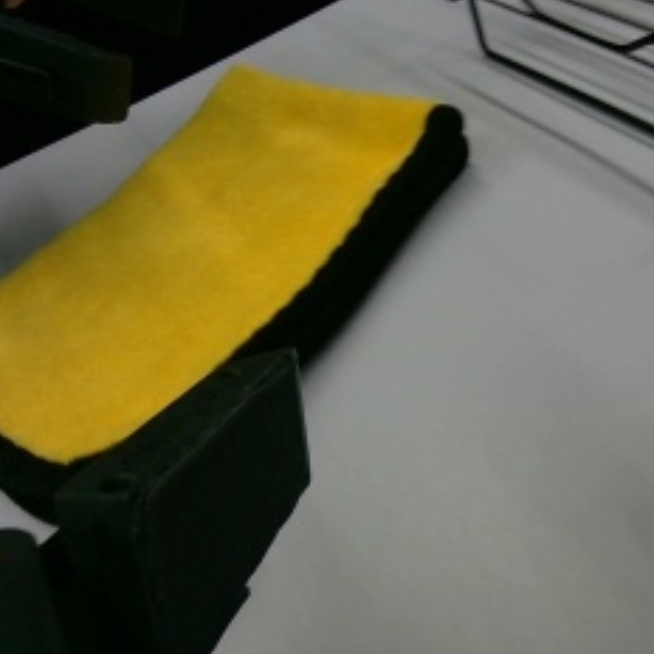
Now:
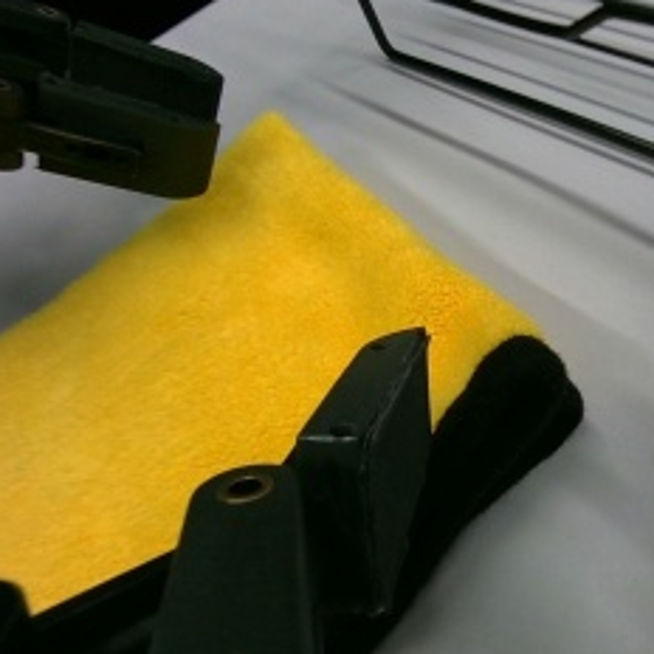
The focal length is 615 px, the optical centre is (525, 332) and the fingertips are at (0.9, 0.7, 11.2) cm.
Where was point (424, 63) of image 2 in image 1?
[511, 62]
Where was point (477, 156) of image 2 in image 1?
[545, 130]
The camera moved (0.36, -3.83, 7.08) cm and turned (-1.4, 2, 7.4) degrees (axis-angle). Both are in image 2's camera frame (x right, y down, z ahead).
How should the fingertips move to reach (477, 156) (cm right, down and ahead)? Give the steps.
Same point in image 1: (545, 130)
Lens distortion: small
Corrected for the turn = (545, 130) rotated by (1.4, -2, -7.4) degrees = (496, 114)
Shift in y = 114 - 156 = -42 px
Pixels from centre = 114 - 332 = -218 px
Depth = (focal length · move down - pixels from centre · move ahead) / shift = (615 · (-3.83) - (-218) · 7.08) / (-42) = (-2355.45 - (-1543.44)) / (-42) = -812.01 / (-42) = 19.3 cm
Right of the camera = (x - centre x) · depth / focal length = (477 - 525) · 19.3 / 615 = -1.5 cm
Down from the camera = (y - centre y) · depth / focal length = (156 - 332) · 19.3 / 615 = -5.5 cm
Offset = (right, down, depth) - fingertips = (-1.5, -5.5, 19.3) - (0.9, 0.7, 11.2) = (-2.4, -6.2, 8.1) cm
Would closing now pinch that exact spot? no
